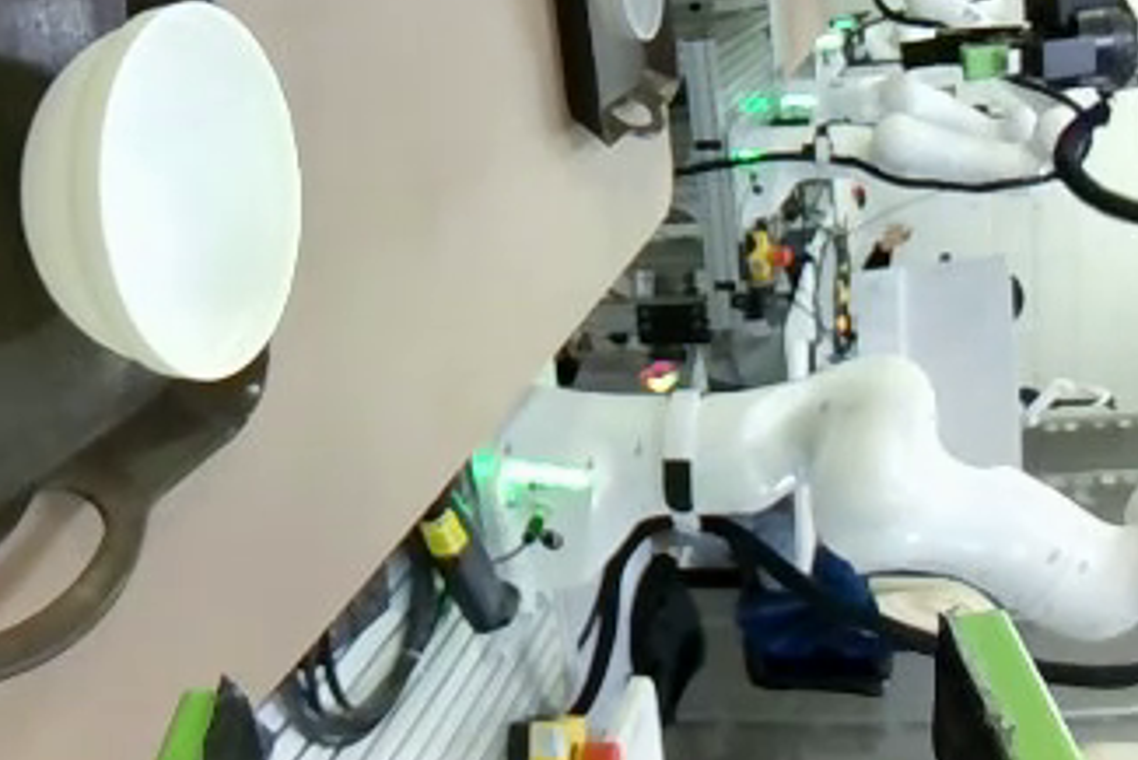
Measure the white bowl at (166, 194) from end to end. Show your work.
Real span ≈ 10.2 cm
Opposite edges: (159, 8), (159, 372)
Span in pixels = 372 − 8 = 364 px
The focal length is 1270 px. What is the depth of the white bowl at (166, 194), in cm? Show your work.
Depth = focal length × real span / span in pixels = 1270 × 10.2 / 364 = 35.6 cm
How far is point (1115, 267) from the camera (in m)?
4.198
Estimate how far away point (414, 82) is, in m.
0.671
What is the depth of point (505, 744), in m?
1.143
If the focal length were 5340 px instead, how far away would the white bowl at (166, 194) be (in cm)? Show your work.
Depth = focal length × real span / span in pixels = 5340 × 10.2 / 364 = 149.6 cm
